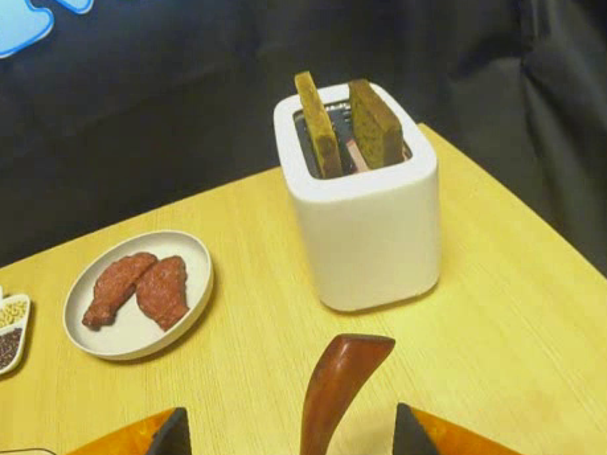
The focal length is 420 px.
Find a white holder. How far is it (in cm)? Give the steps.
Position in the image: (368, 213)
Opposite edges: (295, 211), (437, 175)
Apparent size = √((437 − 295)² + (211 − 175)²) = 146 px
Real size ≈ 11.6 cm
Distance = focal length × real size ÷ apparent size = 420 × 11.6 ÷ 146 = 33.4 cm
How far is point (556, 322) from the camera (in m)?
0.327
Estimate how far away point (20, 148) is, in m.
0.560
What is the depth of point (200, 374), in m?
0.390
